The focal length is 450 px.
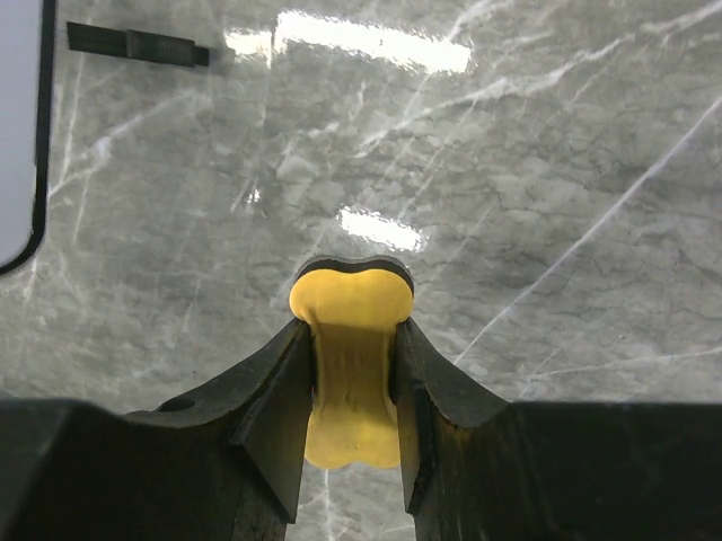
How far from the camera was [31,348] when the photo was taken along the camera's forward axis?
1.251ft

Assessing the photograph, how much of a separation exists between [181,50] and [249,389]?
0.207m

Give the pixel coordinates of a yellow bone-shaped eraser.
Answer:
(349, 372)

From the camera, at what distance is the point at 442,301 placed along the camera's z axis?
24.3 centimetres

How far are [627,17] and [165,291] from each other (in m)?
0.302

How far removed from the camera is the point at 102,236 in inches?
12.19

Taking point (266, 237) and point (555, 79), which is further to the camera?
point (266, 237)

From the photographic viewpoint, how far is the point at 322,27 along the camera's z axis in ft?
0.712

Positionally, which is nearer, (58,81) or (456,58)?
(456,58)

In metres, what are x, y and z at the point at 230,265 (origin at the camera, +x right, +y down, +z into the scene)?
(-0.088, -0.002, 0.281)

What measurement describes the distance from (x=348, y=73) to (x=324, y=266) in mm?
133

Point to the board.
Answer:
(18, 124)

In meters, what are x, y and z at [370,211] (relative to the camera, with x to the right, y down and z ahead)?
(0.000, -0.031, 0.240)

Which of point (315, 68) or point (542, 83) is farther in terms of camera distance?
point (315, 68)

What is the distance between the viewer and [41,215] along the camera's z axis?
210 mm

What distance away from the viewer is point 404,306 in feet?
0.421

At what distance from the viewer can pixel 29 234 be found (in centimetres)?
20.7

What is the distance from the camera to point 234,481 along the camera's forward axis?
0.129 feet

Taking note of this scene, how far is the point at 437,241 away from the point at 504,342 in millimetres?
66
